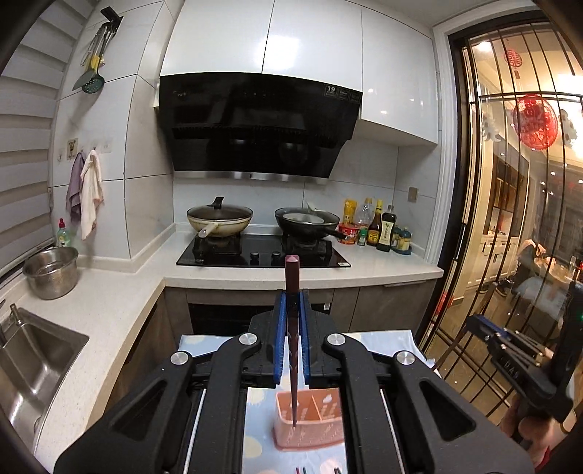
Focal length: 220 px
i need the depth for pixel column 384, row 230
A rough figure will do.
121cm

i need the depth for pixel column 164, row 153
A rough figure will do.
97cm

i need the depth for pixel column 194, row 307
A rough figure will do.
81cm

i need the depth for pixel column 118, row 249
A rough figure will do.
67cm

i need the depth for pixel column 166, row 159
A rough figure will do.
102cm

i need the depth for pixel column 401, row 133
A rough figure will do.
100cm

